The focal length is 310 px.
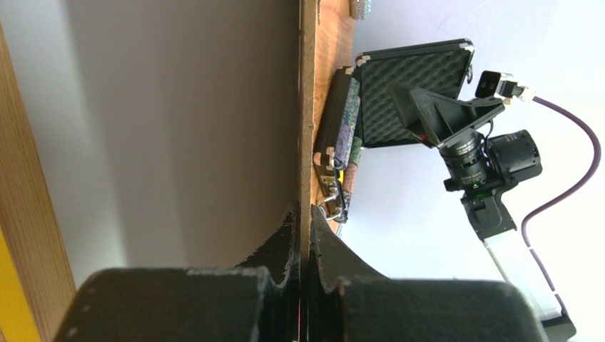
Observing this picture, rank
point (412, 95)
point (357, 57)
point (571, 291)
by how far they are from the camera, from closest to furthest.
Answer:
1. point (412, 95)
2. point (357, 57)
3. point (571, 291)

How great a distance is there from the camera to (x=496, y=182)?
0.460 m

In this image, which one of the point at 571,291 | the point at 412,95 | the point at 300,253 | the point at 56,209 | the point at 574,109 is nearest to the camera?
the point at 300,253

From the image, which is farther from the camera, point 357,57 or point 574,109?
point 574,109

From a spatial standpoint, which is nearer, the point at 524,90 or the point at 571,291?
the point at 524,90

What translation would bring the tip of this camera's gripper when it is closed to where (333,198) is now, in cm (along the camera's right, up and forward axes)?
(4.7, -2.7, 40.9)

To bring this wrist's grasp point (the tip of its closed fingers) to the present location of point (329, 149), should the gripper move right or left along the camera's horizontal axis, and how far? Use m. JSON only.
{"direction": "right", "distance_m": 0.035}

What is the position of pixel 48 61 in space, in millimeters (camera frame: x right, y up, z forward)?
(-97, 42, 115)

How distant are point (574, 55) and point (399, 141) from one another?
405 millimetres

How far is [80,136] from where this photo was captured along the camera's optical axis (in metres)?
0.130

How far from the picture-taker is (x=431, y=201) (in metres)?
0.861

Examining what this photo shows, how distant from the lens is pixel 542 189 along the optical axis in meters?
0.760

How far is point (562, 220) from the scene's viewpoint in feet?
2.537

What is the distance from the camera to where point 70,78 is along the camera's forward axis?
123 millimetres

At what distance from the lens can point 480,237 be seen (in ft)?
1.607

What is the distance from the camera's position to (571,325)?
1.580ft

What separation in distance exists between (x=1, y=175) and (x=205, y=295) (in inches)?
4.47

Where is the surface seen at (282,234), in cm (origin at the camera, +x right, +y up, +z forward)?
(-0.9, -2.0, 10.2)

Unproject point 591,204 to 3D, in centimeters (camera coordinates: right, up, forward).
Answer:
(68.9, -7.5, 74.3)

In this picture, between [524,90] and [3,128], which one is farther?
[524,90]

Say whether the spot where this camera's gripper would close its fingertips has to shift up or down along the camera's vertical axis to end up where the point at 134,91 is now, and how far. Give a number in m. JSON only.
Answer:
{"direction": "up", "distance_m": 0.059}

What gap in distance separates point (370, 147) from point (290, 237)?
2.420 feet

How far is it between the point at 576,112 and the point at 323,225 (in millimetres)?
849

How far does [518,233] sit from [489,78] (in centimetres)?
24.3

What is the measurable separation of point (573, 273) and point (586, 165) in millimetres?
304

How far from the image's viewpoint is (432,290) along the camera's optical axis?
0.033 m

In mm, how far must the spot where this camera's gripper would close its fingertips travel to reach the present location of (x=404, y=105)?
365
